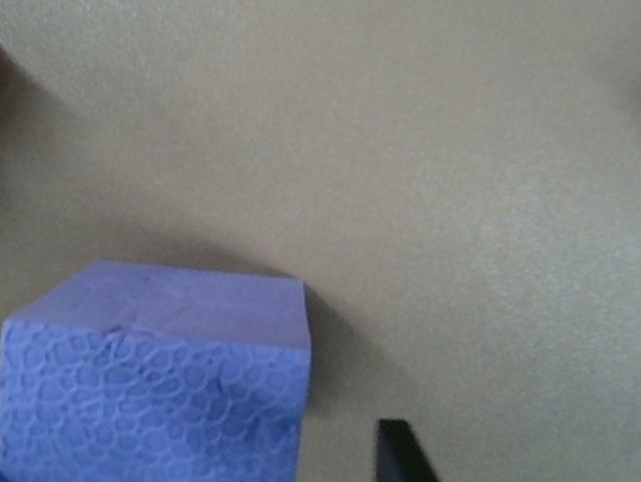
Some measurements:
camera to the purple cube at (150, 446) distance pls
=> About 11.8 cm from the camera.
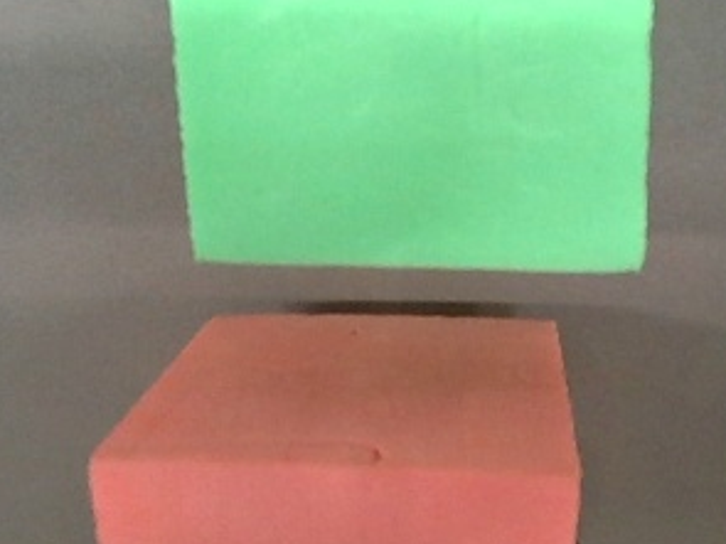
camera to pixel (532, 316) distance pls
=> About 18.6 cm from the camera.
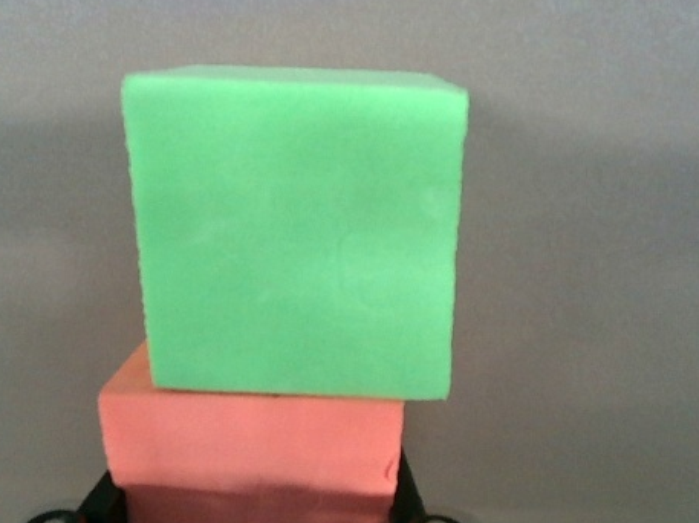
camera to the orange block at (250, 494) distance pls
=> About 11.8 cm from the camera.
